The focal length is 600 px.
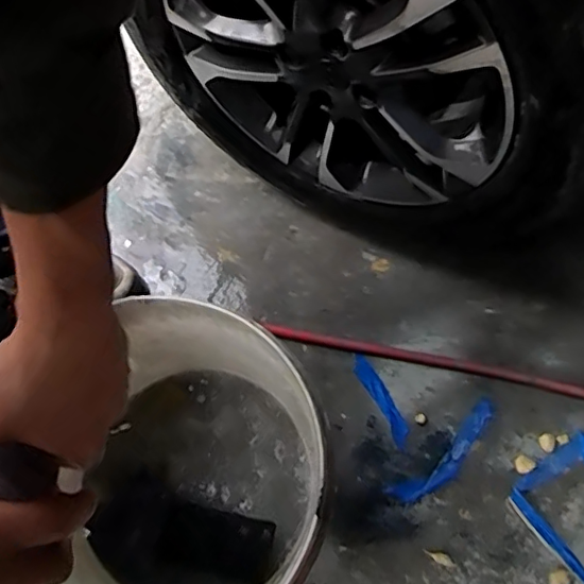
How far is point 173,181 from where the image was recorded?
100.1cm

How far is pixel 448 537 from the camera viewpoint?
78.5 cm

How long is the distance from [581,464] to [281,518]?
417mm

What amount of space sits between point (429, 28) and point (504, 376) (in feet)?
1.585

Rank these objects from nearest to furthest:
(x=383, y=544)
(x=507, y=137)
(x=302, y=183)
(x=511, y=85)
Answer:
(x=511, y=85) → (x=507, y=137) → (x=383, y=544) → (x=302, y=183)

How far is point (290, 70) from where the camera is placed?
71.4 centimetres

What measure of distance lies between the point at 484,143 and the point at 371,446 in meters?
0.427

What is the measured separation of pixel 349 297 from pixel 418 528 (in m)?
0.336

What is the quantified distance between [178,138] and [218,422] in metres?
0.520

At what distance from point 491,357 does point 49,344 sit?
716 mm

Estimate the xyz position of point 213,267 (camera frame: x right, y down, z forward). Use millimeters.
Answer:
(-122, -39, 941)

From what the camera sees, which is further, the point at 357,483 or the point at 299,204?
the point at 299,204

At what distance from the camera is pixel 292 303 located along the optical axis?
0.925m

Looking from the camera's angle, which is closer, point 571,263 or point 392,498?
point 392,498

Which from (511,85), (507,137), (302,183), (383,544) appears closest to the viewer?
(511,85)

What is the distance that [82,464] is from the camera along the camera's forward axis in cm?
35.2

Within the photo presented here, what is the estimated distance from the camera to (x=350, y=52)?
64.9cm

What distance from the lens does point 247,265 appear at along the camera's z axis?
37.03 inches

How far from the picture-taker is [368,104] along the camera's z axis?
0.698 m

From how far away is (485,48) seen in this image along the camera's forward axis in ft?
1.760

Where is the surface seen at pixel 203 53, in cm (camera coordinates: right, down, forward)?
(-11.1, -29.9, 75.8)

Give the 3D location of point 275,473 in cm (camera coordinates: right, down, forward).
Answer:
(-1.9, 21.1, 70.4)

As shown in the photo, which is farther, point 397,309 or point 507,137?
point 397,309
